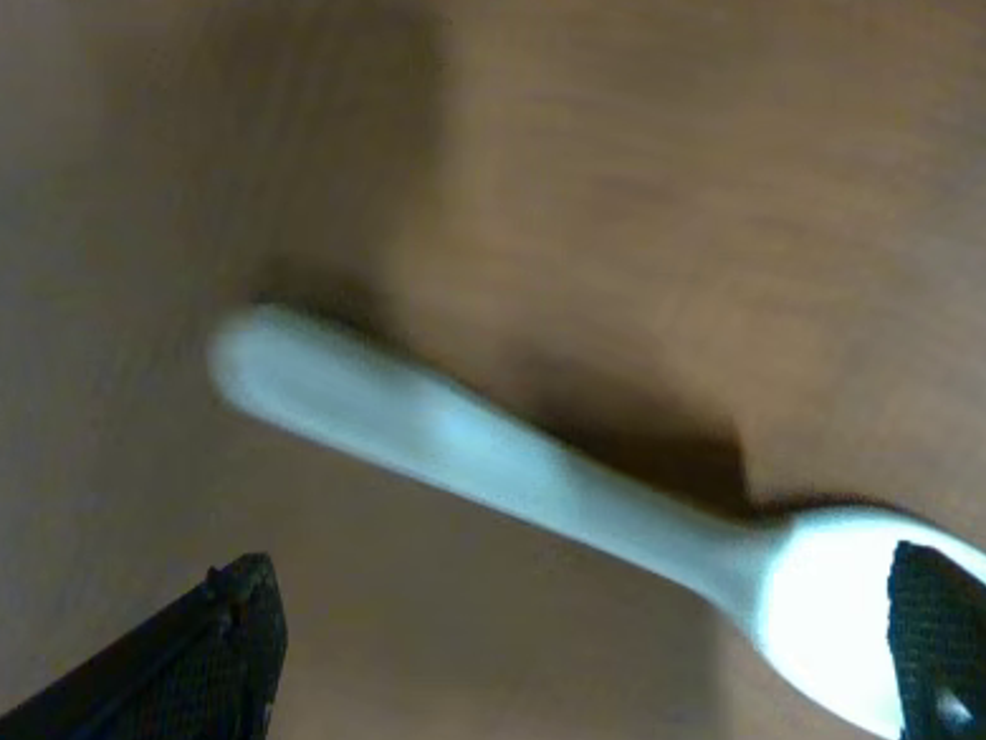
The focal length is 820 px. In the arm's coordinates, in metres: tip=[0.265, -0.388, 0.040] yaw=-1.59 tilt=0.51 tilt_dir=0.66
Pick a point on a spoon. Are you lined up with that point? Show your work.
Spoon: pixel (792, 574)
Where the gripper would land: (649, 502)
Gap right in the image ≈ 0.023 m
Gap up in the image ≈ -0.009 m
Image right, in the arm's axes = (cos(yaw), sin(yaw)) = (cos(-1.59), sin(-1.59)) = (-0.019, -1.000)
Image up, in the arm's axes = (-sin(yaw), cos(yaw)) = (1.000, -0.019)
Move = gap right × image right + gap up × image up = 0.023 × (-0.019, -1.000) + (-0.009) × (1.000, -0.019) = (-0.009, -0.023) m
New position = tip + move = (0.265, -0.388) + (-0.009, -0.023) = (0.256, -0.411) m
Distance to move = √((-0.009)² + (-0.023)²) = 0.025 m
Lined up (within 0.02 m)? 0.025 ≥ 0.02, so no
